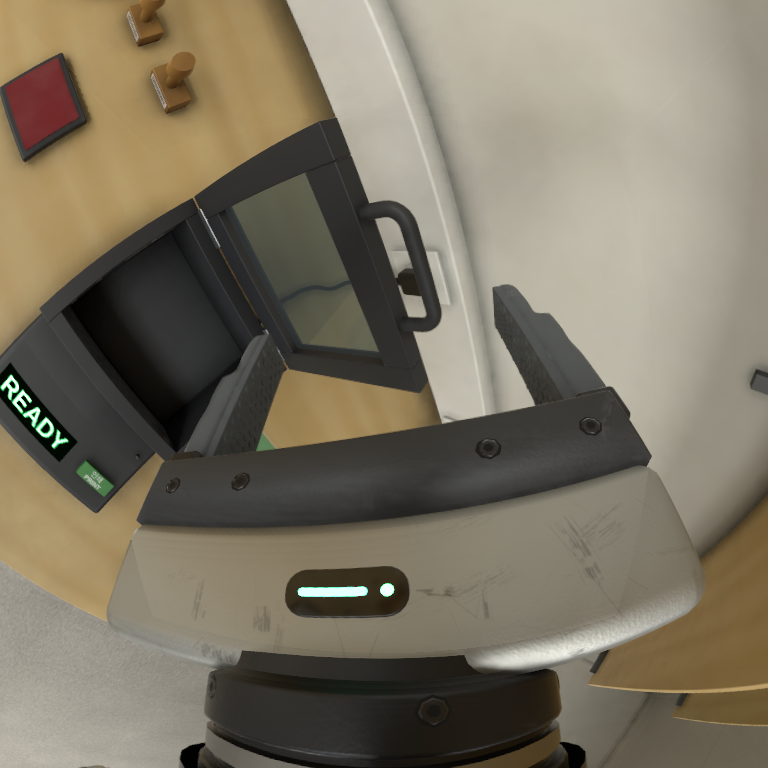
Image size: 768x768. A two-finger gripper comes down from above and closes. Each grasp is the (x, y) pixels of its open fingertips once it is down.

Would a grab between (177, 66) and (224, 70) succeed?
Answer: No

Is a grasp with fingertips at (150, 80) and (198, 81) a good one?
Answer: Yes

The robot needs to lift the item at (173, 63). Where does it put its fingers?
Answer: [[156, 70], [195, 82]]

